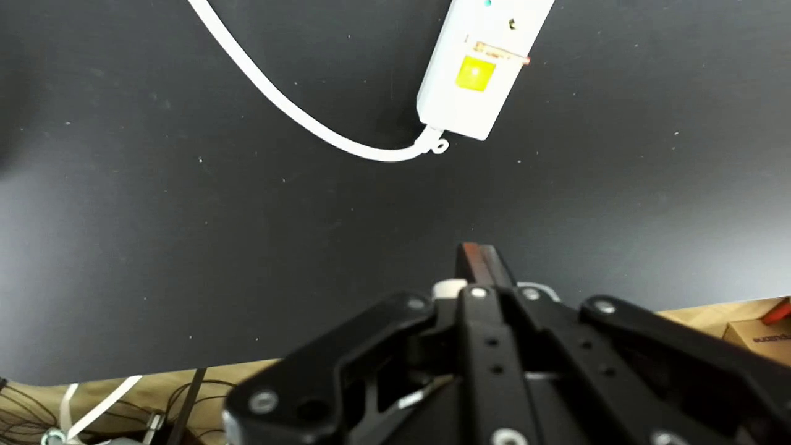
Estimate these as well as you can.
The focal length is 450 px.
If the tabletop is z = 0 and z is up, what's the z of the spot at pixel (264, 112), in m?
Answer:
0.000 meters
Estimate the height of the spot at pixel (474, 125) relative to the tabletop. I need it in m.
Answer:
0.039 meters
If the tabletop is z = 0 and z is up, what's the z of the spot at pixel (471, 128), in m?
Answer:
0.040 meters
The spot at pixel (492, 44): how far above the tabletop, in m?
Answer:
0.038 meters
